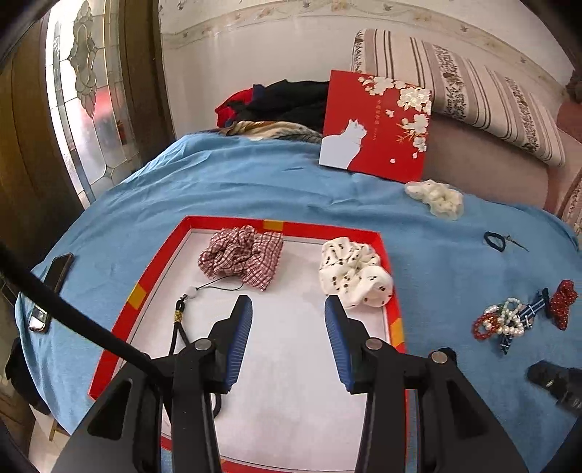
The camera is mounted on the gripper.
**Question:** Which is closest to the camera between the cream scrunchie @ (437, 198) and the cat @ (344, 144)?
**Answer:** the cream scrunchie

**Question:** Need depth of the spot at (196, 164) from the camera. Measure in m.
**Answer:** about 0.49m

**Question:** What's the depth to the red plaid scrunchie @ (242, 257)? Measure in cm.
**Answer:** about 23cm

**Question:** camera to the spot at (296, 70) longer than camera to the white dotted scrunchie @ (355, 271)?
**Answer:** yes

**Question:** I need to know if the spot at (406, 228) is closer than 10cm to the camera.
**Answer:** no

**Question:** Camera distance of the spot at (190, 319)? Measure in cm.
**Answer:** about 20cm

